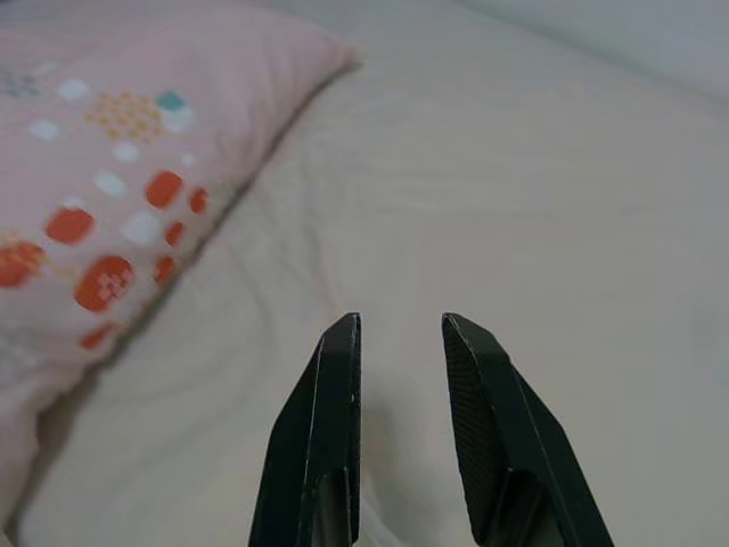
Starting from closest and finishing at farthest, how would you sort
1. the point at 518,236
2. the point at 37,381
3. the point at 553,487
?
the point at 553,487 < the point at 37,381 < the point at 518,236

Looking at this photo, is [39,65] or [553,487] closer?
[553,487]

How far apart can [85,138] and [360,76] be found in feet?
1.277

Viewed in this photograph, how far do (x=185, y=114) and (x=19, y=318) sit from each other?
22.1 cm

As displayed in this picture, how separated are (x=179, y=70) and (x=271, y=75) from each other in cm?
10.2

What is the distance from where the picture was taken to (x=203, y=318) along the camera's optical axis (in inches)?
16.66

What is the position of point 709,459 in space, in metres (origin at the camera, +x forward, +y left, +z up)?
(0.359, -0.266, -0.148)

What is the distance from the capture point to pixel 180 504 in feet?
1.103

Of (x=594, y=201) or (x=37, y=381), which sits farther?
(x=594, y=201)

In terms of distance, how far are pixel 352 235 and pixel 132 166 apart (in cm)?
21.1

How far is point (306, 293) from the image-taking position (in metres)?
0.440

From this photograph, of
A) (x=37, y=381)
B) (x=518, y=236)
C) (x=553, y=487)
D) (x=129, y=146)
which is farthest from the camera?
(x=518, y=236)

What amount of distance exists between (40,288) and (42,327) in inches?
1.04

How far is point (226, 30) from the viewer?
500 mm

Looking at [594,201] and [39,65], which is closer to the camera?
[39,65]

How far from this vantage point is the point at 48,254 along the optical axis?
12.65 inches

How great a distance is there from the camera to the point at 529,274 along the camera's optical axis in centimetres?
46.2

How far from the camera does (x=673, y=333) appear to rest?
0.426 meters

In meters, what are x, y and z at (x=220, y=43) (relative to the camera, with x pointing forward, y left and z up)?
(0.486, 0.152, 0.236)

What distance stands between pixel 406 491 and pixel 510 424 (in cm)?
29.7

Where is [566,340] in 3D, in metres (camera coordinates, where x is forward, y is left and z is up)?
(0.420, -0.183, -0.065)

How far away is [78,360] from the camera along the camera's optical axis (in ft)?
1.111

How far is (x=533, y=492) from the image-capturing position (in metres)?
0.068
